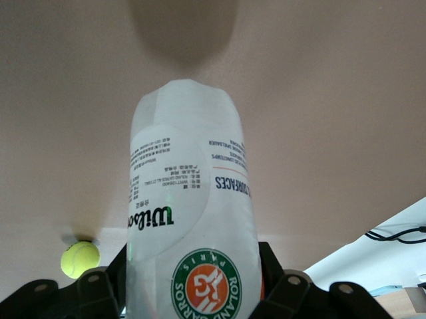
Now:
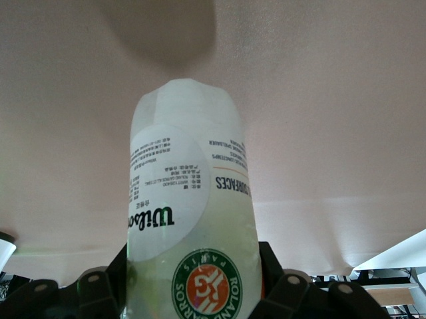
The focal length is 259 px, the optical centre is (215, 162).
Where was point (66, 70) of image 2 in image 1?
out of view
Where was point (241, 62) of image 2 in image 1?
hidden
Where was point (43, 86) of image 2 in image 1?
out of view
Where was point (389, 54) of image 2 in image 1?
[263, 130]
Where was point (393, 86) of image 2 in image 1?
[269, 152]
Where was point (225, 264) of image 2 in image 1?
moved
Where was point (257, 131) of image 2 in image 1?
hidden
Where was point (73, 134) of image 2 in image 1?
out of view
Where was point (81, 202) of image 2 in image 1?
out of view
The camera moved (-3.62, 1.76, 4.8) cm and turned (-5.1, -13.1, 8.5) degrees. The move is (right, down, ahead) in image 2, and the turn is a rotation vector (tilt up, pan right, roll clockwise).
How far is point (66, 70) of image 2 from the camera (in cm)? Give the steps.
Match in image 1: out of view, so can't triangulate
Estimated depth ~ 21.5 cm
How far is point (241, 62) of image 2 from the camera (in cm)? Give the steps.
Match in image 1: hidden, so can't triangulate
Estimated depth ~ 21.2 cm
